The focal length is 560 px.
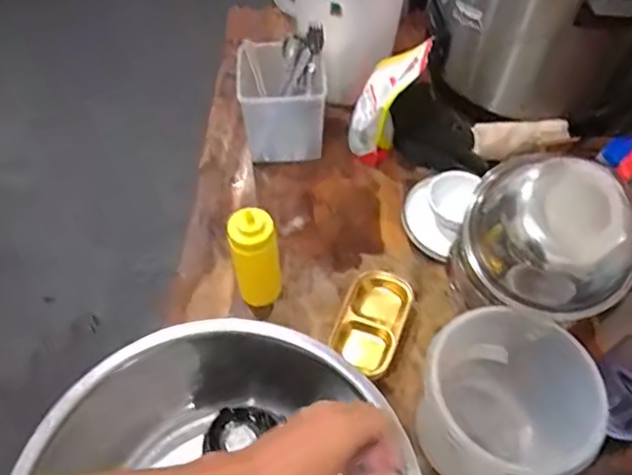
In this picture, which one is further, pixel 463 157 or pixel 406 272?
pixel 463 157

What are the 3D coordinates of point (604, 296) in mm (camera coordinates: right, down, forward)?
(304, 62, 595)

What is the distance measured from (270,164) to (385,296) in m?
0.308

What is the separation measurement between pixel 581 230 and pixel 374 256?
335 millimetres

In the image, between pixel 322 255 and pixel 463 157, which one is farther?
pixel 463 157

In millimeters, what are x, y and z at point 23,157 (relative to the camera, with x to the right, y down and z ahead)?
(-917, -252, 1733)

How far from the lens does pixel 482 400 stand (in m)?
0.723

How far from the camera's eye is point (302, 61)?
0.897 meters

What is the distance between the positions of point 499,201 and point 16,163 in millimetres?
1625

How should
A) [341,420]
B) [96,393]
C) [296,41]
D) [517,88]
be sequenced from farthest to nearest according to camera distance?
[517,88], [296,41], [96,393], [341,420]

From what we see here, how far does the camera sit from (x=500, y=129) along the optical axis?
3.019 feet

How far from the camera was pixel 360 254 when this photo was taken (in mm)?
847

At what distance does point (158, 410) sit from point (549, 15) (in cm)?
84.0

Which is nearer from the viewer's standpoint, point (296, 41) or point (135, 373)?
point (135, 373)

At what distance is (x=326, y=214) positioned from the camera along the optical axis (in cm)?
87.9

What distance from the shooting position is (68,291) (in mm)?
1663

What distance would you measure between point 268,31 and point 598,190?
86.3 cm

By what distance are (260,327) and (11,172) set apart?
146.6 centimetres

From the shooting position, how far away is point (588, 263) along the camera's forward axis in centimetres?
56.2

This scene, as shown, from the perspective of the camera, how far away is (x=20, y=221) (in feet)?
5.778

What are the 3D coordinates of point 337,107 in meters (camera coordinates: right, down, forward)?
(0.041, -0.245, 1.049)

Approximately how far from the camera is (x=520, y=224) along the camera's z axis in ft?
1.930

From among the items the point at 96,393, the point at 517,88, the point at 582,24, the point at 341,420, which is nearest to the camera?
the point at 341,420
